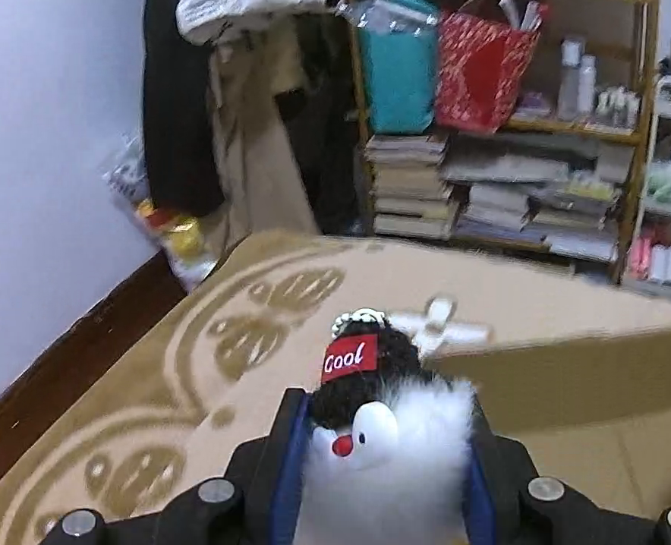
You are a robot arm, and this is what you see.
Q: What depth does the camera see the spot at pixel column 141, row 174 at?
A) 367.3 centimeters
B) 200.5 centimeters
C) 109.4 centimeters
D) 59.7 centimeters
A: C) 109.4 centimeters
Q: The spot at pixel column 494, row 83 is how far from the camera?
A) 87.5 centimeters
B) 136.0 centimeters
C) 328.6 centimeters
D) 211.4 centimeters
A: A) 87.5 centimeters
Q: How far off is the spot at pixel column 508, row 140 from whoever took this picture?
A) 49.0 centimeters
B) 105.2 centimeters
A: B) 105.2 centimeters
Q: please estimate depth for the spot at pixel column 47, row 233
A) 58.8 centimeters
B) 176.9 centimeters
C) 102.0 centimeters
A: C) 102.0 centimeters
